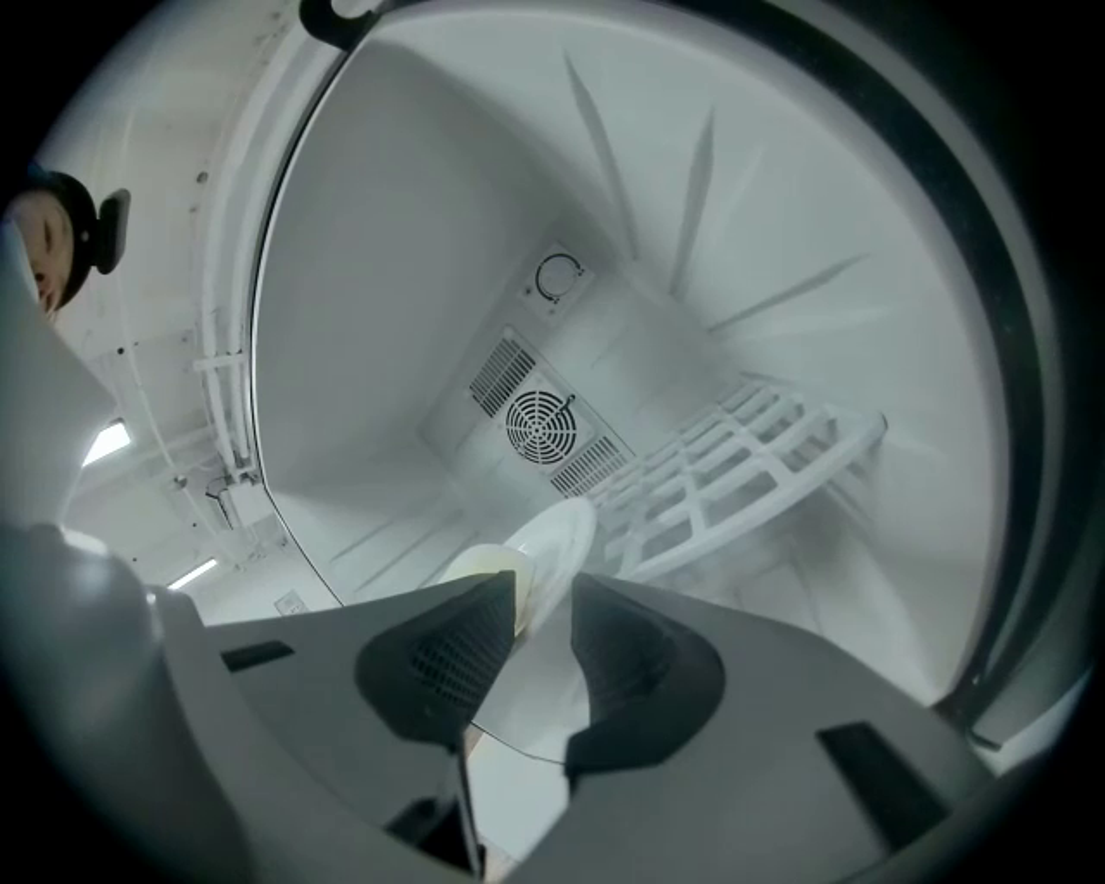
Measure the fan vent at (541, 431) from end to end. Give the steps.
Actual span ≈ 7.9 cm
Endpoints: (534, 391), (548, 464)
Apparent span = √((548 − 534)² + (464 − 391)²) = 74 px
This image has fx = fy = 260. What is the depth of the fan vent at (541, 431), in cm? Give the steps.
Distance from the camera = focal length × actual span / apparent span = 260 × 7.9 / 74 = 27.8 cm
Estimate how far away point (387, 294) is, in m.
0.155
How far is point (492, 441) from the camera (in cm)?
31.2
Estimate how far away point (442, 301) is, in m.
0.201
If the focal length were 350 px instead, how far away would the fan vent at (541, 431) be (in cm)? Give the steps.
Distance from the camera = focal length × actual span / apparent span = 350 × 7.9 / 74 = 37.4 cm
